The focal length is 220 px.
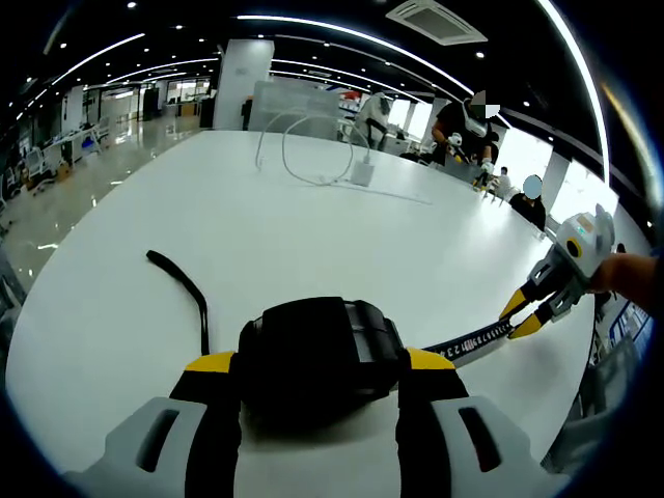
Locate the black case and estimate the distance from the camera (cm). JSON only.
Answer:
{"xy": [316, 342], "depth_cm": 7.6}

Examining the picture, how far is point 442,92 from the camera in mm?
4150

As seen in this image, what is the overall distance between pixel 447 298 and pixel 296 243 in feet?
0.68

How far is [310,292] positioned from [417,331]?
4.54 inches

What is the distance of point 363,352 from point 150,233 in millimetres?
284

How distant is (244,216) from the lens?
290mm

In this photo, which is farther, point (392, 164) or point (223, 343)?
point (392, 164)

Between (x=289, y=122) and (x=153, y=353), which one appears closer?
(x=153, y=353)

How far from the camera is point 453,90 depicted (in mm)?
3710

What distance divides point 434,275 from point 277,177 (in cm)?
34.4

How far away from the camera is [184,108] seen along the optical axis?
147.38 inches

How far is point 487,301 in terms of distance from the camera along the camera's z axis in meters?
0.26

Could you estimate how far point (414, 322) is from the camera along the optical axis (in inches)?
8.13

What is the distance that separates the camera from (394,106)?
17.397 feet

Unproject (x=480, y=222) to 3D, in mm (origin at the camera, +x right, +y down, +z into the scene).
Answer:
(488, -93, 565)

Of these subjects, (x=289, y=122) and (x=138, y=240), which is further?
(x=289, y=122)

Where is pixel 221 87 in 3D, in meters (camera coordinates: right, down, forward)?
(-2.488, -3.899, 3.675)

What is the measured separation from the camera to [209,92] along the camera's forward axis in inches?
151.93
